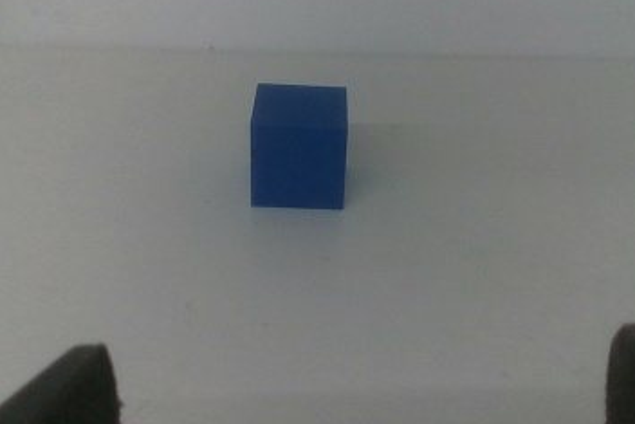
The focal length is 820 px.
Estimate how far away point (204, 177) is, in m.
0.47
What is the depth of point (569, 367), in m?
0.35
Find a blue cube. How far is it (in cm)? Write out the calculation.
Position in the image: (298, 112)
Opposite edges: (296, 206), (300, 85)
Size in the image = √((300 − 296)² + (206 − 85)²) = 121 px
Real size ≈ 6.7 cm
Distance = focal length × real size ÷ size in the image = 820 × 6.7 ÷ 121 = 45.4 cm
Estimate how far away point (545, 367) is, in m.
0.35
